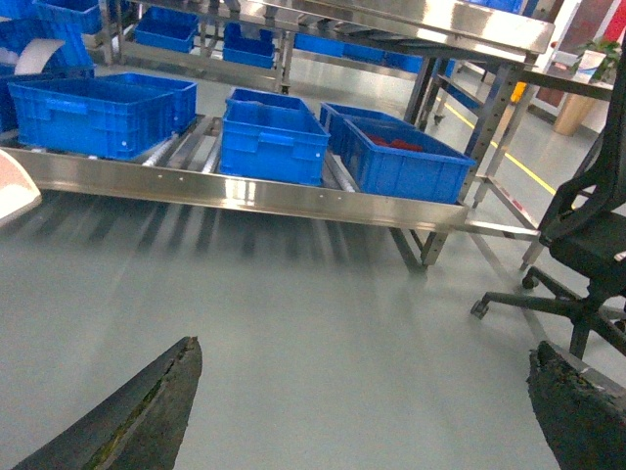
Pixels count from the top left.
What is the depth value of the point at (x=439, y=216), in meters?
1.357 m.

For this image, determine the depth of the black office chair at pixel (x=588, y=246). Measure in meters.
1.154 m.

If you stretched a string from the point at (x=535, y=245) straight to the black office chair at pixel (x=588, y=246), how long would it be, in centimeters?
61.2 cm.

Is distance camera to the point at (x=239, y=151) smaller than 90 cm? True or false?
False.

